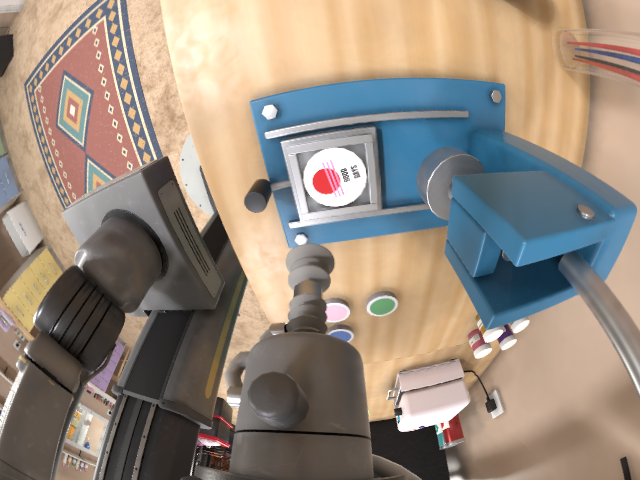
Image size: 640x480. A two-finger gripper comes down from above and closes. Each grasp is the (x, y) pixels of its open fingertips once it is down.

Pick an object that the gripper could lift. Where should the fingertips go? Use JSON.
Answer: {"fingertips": [[359, 307], [402, 296]]}

